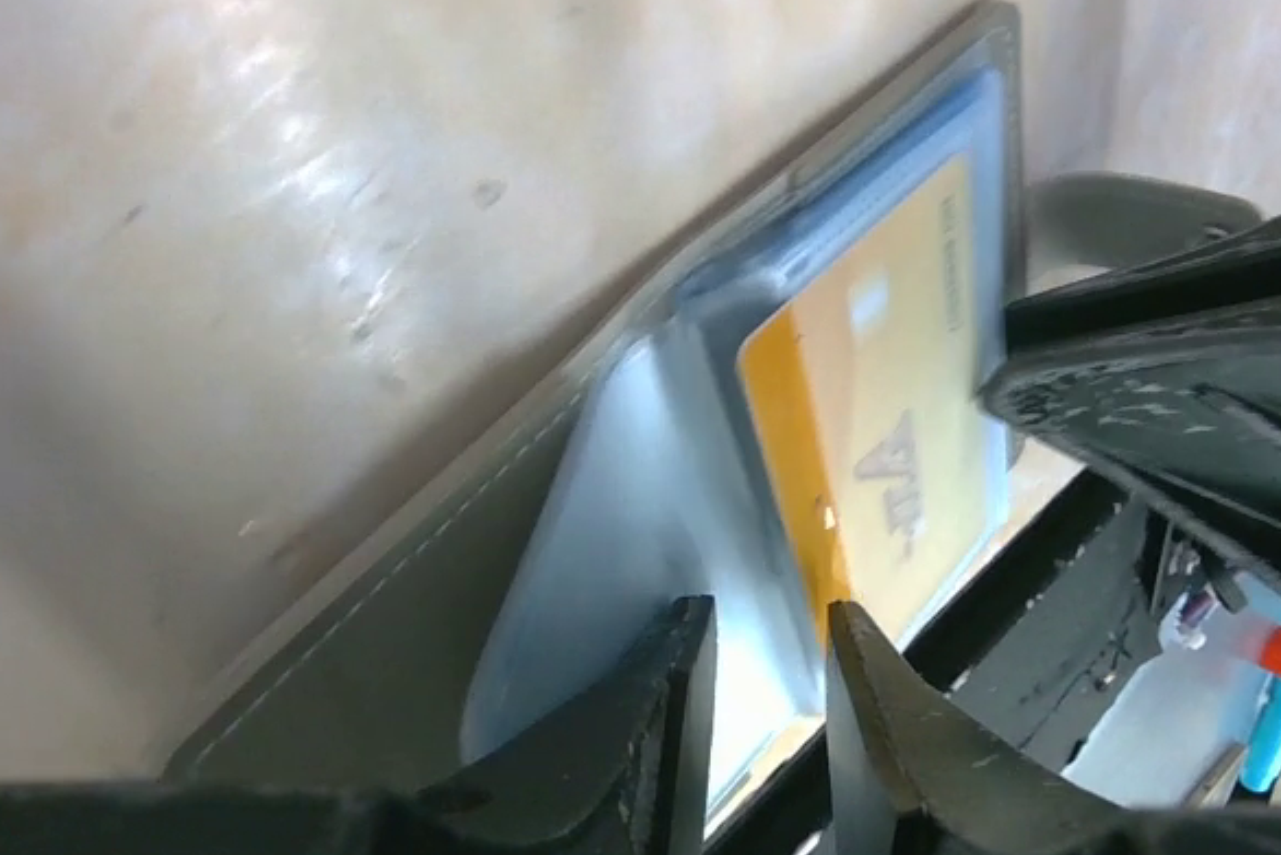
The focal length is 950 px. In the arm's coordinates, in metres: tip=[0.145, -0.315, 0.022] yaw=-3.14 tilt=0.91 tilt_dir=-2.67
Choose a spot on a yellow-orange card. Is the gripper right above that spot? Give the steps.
Yellow-orange card: pixel (864, 359)
Going straight down, the gripper lands at: (739, 614)
Offset right in the image ≈ 0.019 m
Offset up in the image ≈ 0.040 m
Image right, in the arm's axes = (cos(yaw), sin(yaw)) = (cos(-3.14), sin(-3.14)) = (-1.000, -0.002)
Image up, in the arm's axes = (-sin(yaw), cos(yaw)) = (0.002, -1.000)
Move = offset right · image right + offset up · image up = 0.019 · (-1.000, -0.002) + 0.040 · (0.002, -1.000) = (-0.019, -0.040) m
New position = tip + move = (0.145, -0.315) + (-0.019, -0.040) = (0.126, -0.355) m
Distance to move = √((-0.019)² + (-0.040)²) = 0.044 m
Lined up (within 0.02 m)? 0.044 ≥ 0.02, so no
